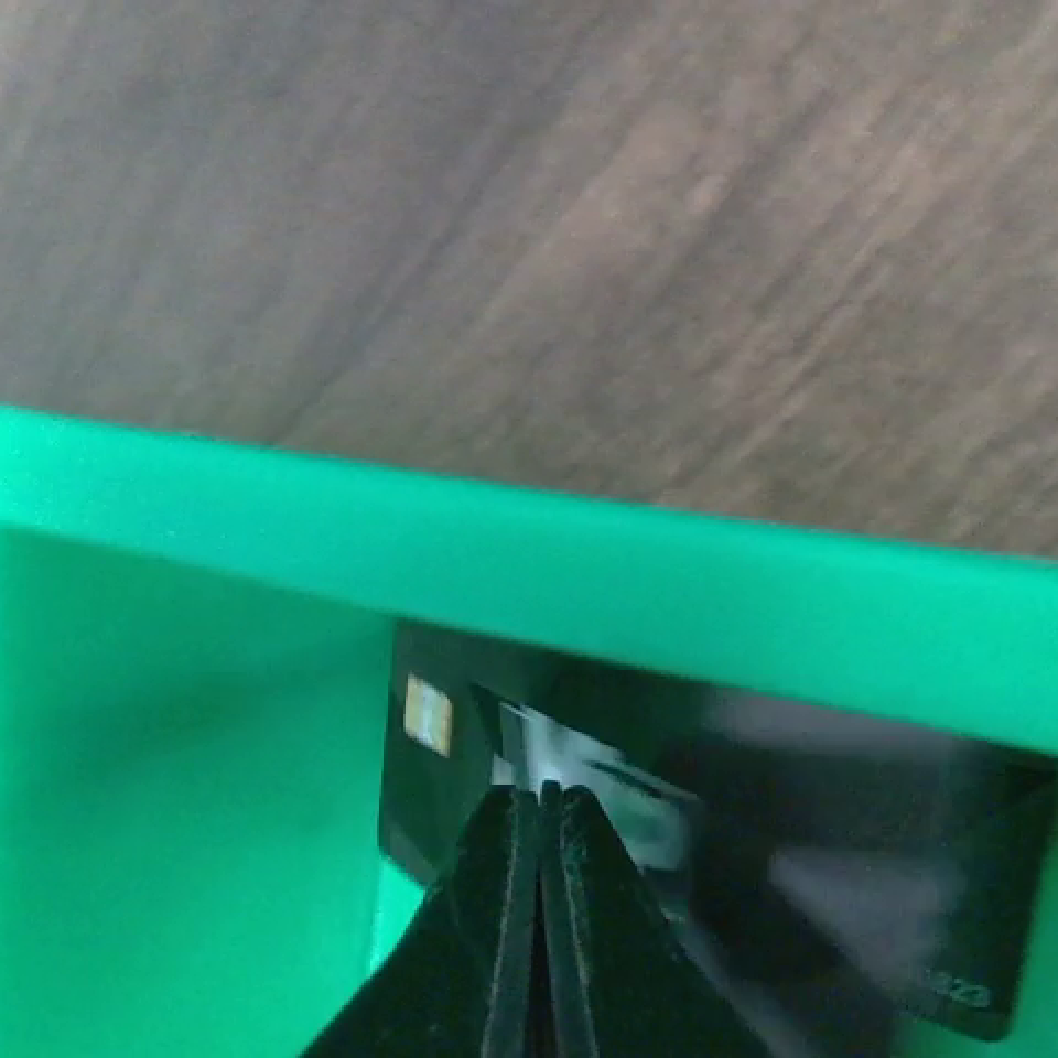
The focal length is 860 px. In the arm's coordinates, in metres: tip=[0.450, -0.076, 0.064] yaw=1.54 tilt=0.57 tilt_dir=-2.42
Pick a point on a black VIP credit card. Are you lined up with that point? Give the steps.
Black VIP credit card: pixel (840, 860)
Where the gripper would land: (616, 770)
Gap right in the image ≈ 0.030 m
Gap up in the image ≈ -0.008 m
Image right, in the arm's axes = (cos(yaw), sin(yaw)) = (cos(1.54), sin(1.54)) = (0.031, 1.000)
Image up, in the arm's axes = (-sin(yaw), cos(yaw)) = (-1.000, 0.031)
Move = gap right · image right + gap up · image up = 0.030 · (0.031, 1.000) + (-0.008) · (-1.000, 0.031) = (0.009, 0.030) m
Goal = tip + move = (0.450, -0.076) + (0.009, 0.030) = (0.459, -0.046) m
Distance to move = √(0.009² + 0.030²) = 0.031 m
Lined up (within 0.02 m)? 0.031 ≥ 0.02, so no
